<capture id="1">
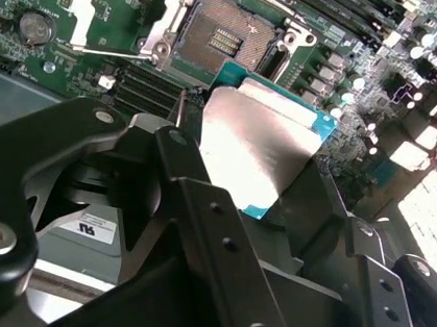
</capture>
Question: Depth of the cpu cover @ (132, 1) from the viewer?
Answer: 26.2 cm.

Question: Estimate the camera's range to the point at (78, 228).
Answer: 21.9 cm.

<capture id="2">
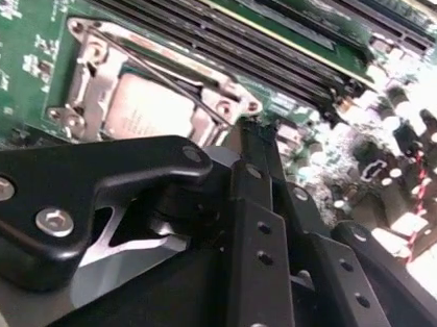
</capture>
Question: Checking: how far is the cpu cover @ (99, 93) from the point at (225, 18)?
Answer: 7.5 cm.

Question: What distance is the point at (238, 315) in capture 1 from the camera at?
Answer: 6.4 cm.

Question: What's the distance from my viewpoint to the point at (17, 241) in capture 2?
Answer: 6.6 cm.

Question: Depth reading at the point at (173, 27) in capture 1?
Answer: 26.4 cm.

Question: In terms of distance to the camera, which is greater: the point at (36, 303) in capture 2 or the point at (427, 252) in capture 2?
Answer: The point at (427, 252) in capture 2.

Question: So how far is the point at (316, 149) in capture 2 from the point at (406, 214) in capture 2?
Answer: 6.0 cm.

